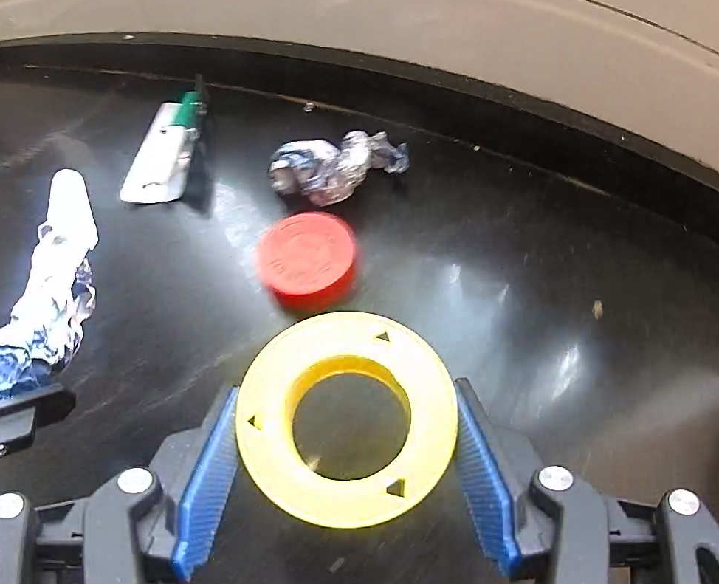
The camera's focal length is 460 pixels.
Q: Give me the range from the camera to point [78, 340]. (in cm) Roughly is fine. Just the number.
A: 16
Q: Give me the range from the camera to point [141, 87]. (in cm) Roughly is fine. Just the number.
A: 36
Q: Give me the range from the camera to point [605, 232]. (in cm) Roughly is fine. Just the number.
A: 24
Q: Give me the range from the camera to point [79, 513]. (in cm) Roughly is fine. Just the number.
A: 7
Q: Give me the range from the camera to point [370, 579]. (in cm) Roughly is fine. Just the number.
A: 16
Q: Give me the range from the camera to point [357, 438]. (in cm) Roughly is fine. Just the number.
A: 19
